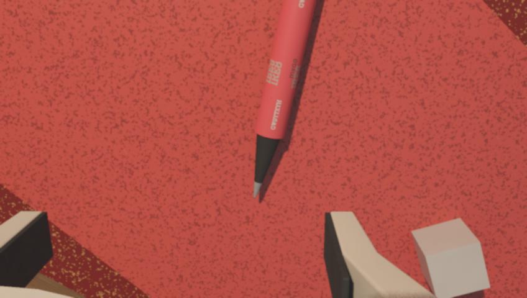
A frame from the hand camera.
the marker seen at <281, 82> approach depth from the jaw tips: 13.8cm
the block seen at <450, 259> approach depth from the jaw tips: 12.4cm
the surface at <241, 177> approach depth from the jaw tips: 15.7cm
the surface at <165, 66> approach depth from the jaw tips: 15.7cm
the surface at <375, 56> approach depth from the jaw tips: 15.4cm
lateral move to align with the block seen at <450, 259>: Right by 12.6cm
